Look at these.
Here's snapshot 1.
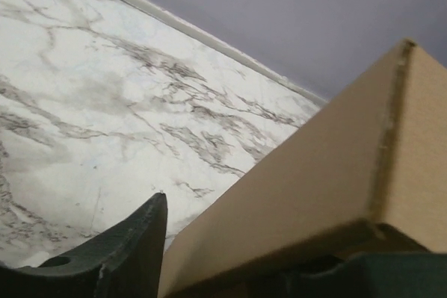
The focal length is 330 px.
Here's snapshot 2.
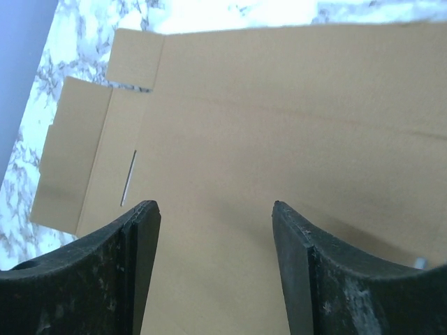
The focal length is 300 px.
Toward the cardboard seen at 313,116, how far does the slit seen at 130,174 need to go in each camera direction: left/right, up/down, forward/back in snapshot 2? right 15.5 centimetres, up 3.9 centimetres, back 11.6 centimetres
